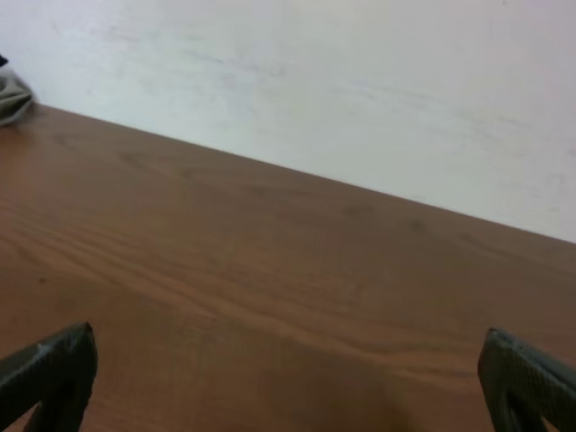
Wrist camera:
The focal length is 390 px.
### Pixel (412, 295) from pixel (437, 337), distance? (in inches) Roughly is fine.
2 in.

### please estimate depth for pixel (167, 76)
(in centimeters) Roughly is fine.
59 cm.

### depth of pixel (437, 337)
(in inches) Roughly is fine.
14 in.

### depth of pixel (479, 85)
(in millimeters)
503 mm.

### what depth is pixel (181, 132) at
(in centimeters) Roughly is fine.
63 cm.

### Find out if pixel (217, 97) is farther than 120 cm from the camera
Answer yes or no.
No.

